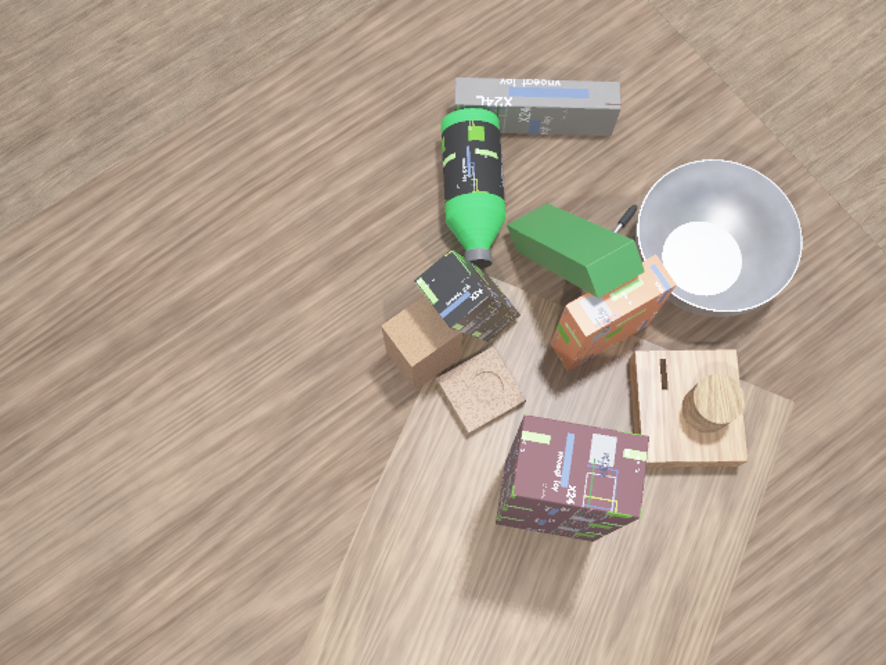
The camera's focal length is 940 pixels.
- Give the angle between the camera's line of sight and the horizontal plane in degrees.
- around 73 deg
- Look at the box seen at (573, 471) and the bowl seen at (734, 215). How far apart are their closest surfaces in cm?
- around 19.2 cm
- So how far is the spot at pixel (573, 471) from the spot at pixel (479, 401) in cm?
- around 25.8 cm
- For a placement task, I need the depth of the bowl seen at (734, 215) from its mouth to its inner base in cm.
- around 7.0 cm
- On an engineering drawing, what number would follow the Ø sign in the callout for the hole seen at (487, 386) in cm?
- around 3.5 cm
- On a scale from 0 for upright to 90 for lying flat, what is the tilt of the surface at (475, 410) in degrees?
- around 90 deg
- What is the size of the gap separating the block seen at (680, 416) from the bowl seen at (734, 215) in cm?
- around 3.5 cm
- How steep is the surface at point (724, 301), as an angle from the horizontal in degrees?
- around 40 deg
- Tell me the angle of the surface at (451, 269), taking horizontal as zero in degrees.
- around 19 deg
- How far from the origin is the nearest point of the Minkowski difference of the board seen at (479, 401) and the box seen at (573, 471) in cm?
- around 4.3 cm
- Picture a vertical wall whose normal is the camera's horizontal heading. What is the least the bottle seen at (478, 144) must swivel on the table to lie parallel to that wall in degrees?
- around 87 deg
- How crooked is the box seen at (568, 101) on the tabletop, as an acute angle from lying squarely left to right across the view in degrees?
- around 2 deg
